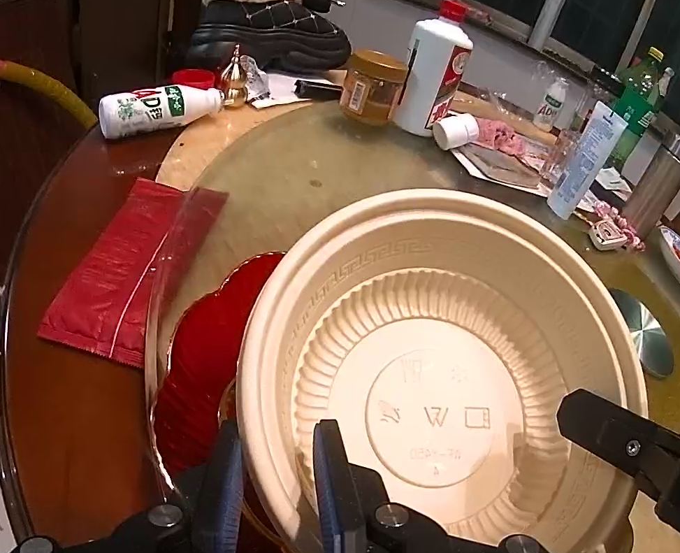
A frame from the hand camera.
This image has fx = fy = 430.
Find a large cream disposable bowl and give the pixel.
(x=442, y=367)
I want to know how far the red packet is from the camera. Answer in a sentence.
It's roughly 26.9 cm from the lens.
Report the point-to-point distance between the surface at (x=543, y=298) and the surface at (x=169, y=468). Tell me briefly.
Straight line: 15.9 cm.
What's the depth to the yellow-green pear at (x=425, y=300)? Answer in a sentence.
I don't see a yellow-green pear.
Please compute the straight-line distance between the surface at (x=615, y=338) and the surface at (x=461, y=105). Tell me briefly.
~75.3 cm
